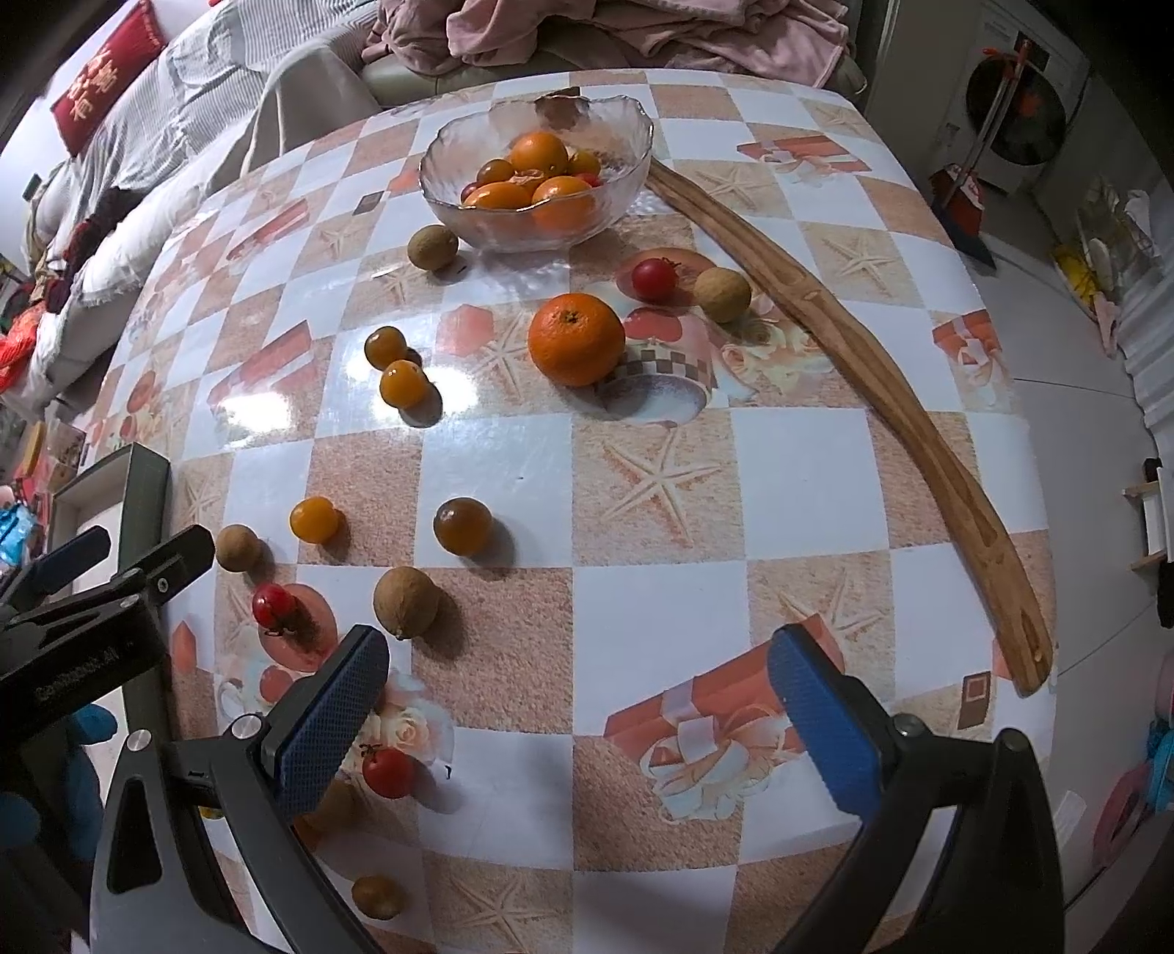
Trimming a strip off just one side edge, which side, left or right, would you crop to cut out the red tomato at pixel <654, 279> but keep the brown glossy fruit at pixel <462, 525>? Right.
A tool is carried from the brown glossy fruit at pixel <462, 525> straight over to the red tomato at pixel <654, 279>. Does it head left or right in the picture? Right.
